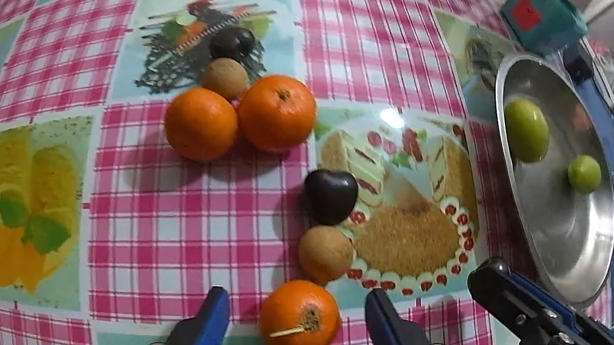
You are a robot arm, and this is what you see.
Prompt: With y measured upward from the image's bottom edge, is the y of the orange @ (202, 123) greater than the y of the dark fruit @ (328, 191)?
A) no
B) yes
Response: B)

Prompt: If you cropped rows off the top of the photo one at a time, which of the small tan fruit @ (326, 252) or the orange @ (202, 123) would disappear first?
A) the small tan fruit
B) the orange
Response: B)

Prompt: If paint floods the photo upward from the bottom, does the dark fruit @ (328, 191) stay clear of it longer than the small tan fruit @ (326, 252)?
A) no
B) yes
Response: B)

